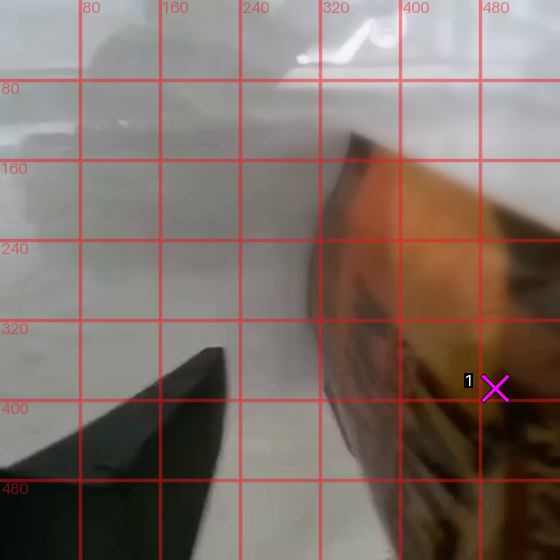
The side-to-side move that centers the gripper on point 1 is 13 mm right.
